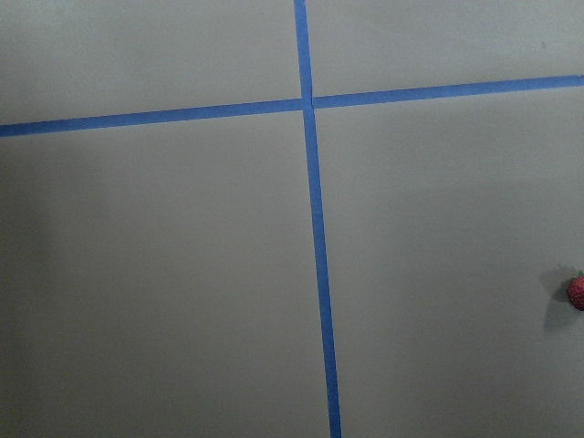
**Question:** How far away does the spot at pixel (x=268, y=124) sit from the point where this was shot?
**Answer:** Looks like 360mm.

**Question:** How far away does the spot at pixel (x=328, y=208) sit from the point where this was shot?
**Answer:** Looks like 364mm.

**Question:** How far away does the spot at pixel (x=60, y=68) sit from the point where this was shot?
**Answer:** Looks like 357mm.

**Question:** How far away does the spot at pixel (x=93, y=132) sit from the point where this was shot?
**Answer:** Looks like 360mm.

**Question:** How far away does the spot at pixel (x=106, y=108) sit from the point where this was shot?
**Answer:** Looks like 359mm.

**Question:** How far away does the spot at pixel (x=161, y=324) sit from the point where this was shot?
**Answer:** Looks like 369mm.

